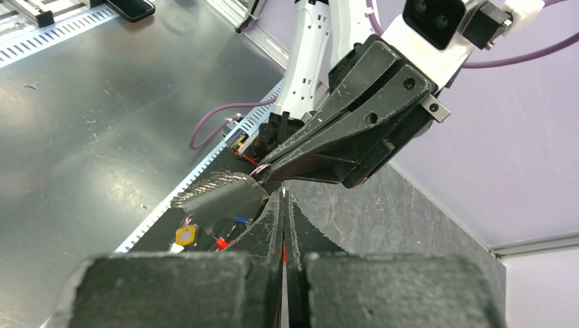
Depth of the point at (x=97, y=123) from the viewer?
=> 50.8 cm
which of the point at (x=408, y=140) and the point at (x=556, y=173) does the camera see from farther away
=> the point at (x=556, y=173)
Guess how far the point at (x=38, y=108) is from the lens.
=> 47.5 cm
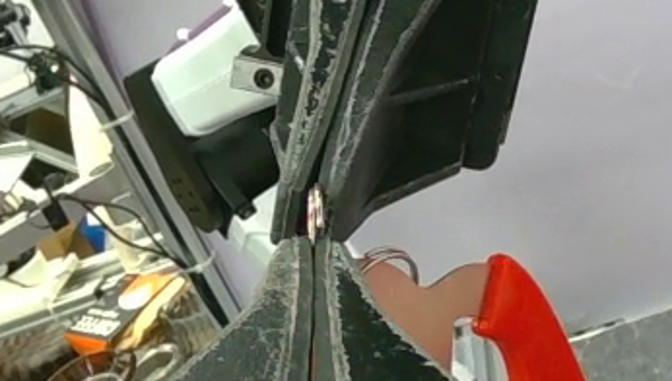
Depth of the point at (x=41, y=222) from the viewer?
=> 80.9 cm
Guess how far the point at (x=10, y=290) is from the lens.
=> 145.0 cm
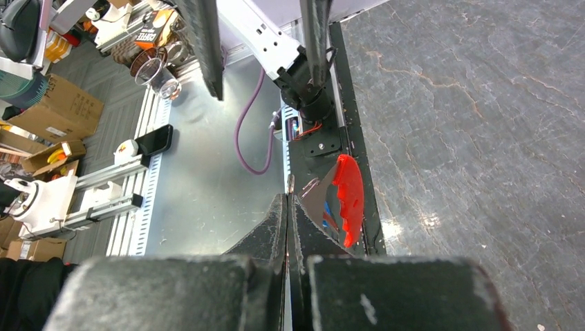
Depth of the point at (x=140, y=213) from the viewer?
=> 69.0 cm
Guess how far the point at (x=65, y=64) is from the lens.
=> 365.2 cm
